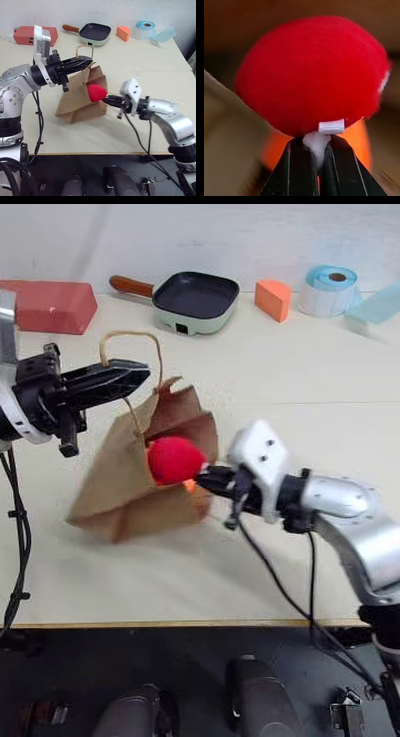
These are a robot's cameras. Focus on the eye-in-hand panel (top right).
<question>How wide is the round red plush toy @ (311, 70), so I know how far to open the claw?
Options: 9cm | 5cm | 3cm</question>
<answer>5cm</answer>
